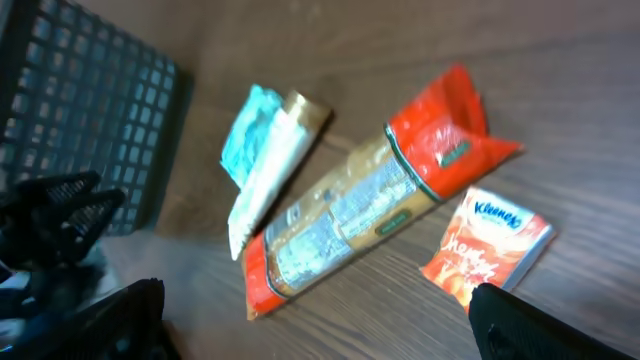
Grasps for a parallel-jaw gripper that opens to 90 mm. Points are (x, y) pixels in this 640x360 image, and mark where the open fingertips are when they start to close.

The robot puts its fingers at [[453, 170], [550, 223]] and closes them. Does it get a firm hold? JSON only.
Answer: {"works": false, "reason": "finger_hits_object"}

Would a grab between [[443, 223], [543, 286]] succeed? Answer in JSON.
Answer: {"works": true}

